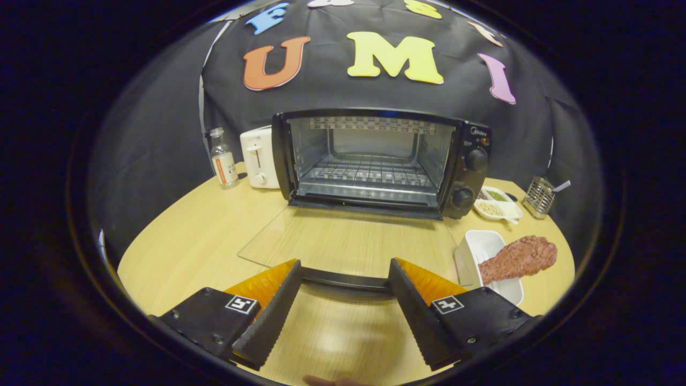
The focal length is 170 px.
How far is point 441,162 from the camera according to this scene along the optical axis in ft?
0.822

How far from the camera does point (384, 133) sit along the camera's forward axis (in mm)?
430

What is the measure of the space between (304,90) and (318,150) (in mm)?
353

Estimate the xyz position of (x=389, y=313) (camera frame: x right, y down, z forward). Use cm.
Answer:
(4.5, 14.6, 13.9)

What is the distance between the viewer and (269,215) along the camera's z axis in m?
0.309

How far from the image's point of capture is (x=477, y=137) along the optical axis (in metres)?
0.181

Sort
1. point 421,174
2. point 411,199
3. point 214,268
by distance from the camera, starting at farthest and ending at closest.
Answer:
point 421,174
point 411,199
point 214,268

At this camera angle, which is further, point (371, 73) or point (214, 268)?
point (371, 73)

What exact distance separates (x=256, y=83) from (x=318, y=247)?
2.416ft

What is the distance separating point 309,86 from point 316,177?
445 mm

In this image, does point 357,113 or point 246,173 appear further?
point 246,173

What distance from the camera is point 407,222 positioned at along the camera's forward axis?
28.3 centimetres

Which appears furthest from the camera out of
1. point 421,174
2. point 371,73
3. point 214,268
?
point 371,73

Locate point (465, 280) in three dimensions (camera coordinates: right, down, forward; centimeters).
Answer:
(14.1, 11.6, 14.4)

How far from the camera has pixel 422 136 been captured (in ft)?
1.251

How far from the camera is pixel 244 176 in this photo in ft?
1.619

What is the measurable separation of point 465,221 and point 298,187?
32.7cm

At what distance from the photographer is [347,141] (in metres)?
0.456

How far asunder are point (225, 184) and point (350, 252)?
1.348 feet

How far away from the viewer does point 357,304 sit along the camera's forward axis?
0.154 m

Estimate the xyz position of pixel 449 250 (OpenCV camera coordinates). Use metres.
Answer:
(0.154, 0.094, 0.216)

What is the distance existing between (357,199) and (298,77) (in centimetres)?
58.0

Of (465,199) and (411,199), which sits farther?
(411,199)
